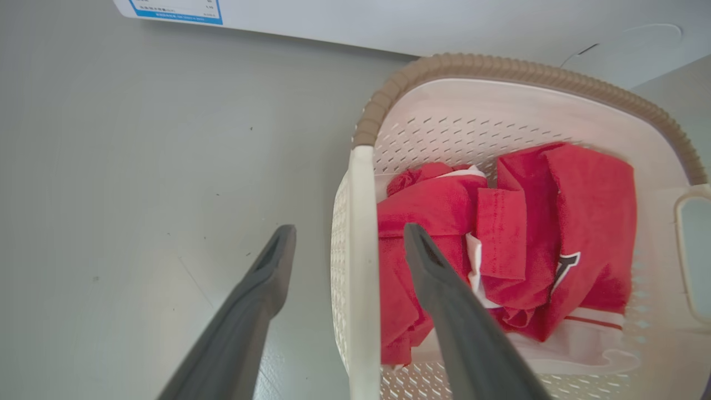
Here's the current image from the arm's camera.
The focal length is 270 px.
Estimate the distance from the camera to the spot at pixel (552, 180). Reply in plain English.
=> About 9.1 inches from the camera.
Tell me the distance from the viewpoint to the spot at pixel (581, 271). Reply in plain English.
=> Depth: 8.8 inches.
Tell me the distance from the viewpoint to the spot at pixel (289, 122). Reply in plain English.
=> I'd say 11.2 inches.
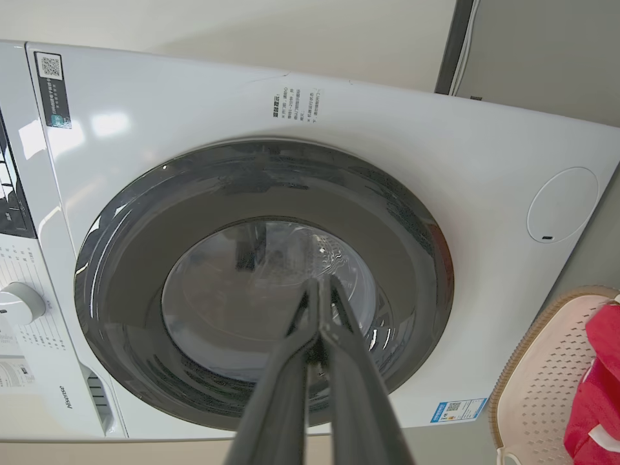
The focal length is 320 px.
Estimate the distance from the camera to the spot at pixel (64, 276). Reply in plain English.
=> About 16.2 inches from the camera.
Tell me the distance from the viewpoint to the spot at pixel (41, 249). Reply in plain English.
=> Depth: 15.7 inches.
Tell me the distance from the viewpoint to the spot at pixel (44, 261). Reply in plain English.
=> I'd say 15.9 inches.
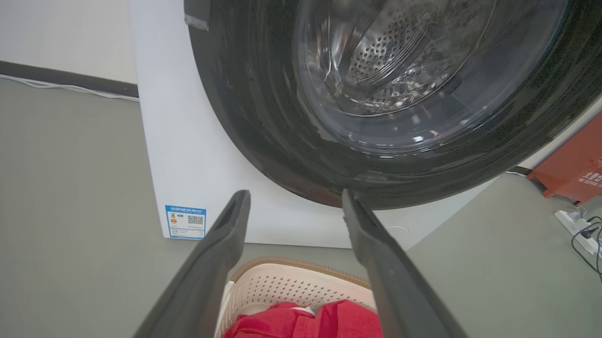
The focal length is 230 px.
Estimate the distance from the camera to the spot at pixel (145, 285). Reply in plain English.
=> About 16.5 inches from the camera.
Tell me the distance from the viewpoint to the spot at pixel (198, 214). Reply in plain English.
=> Depth: 16.1 inches.
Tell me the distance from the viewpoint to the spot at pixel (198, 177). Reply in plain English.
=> I'd say 13.9 inches.
